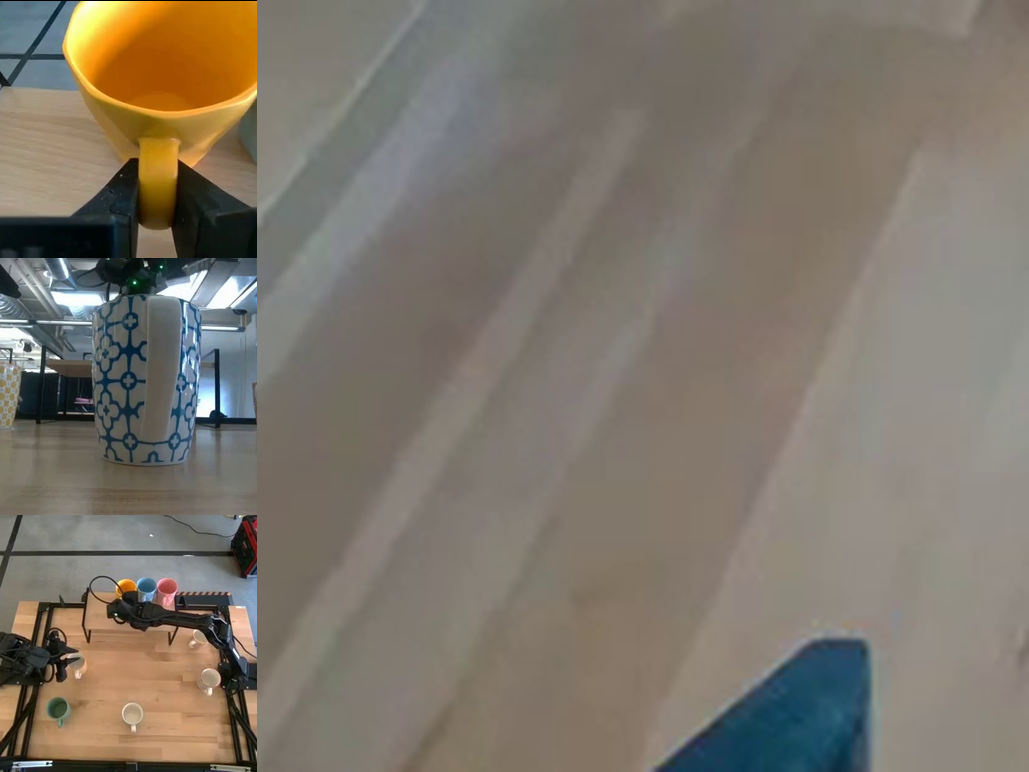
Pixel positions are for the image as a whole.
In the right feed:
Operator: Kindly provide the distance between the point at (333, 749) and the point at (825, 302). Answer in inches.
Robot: Roughly 7 inches.
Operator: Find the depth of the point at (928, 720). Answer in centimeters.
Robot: About 35 centimeters.
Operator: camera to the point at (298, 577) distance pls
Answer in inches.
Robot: Somewhere near 16 inches.
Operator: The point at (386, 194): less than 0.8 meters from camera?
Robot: yep
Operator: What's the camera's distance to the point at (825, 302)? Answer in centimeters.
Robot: 43 centimeters, roughly.
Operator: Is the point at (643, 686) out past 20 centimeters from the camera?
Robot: yep
